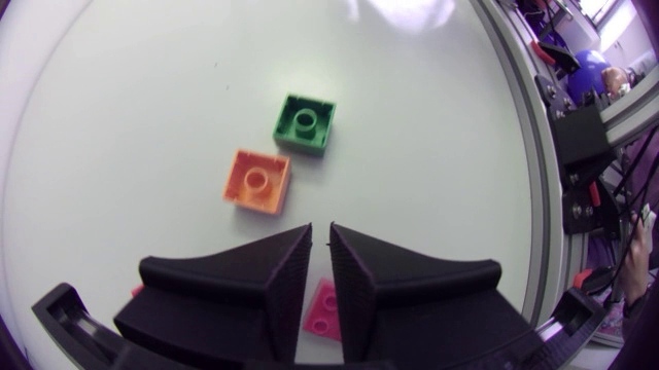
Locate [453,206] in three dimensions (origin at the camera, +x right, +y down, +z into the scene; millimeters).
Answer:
(97, 28, 146)

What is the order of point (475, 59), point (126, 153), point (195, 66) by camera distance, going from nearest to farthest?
point (126, 153), point (195, 66), point (475, 59)

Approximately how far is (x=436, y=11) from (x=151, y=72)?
0.324 m

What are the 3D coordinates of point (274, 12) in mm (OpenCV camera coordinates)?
(-44, -154, 194)

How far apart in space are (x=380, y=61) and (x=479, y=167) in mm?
120

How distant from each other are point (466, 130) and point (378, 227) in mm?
113

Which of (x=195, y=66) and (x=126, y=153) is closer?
(x=126, y=153)

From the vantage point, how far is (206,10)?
0.647ft

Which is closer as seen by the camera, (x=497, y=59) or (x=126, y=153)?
(x=126, y=153)

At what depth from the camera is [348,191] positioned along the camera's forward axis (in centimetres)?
14.6

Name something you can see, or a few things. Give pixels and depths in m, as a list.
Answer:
- small red brick (321, 307): 0.117 m
- small green brick (305, 121): 0.142 m
- small orange brick (257, 180): 0.127 m

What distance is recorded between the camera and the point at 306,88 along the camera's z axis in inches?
6.58

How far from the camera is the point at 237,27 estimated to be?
187 mm

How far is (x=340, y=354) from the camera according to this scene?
0.377ft

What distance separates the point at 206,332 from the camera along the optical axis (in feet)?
0.139

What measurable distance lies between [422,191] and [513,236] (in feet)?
0.337

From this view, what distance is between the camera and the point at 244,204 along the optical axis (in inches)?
4.60

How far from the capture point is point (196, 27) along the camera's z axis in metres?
0.188
